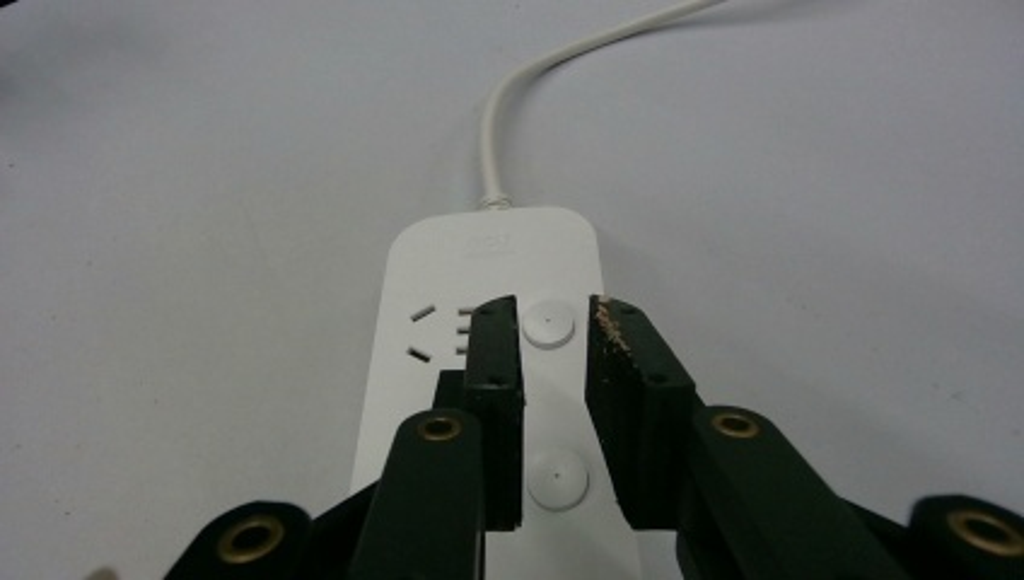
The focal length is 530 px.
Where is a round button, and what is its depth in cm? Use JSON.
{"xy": [549, 320], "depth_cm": 14.2}
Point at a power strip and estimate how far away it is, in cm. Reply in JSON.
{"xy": [467, 259], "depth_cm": 15.9}
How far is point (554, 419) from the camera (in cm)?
12.7
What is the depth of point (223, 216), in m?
0.23
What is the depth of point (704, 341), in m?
0.17
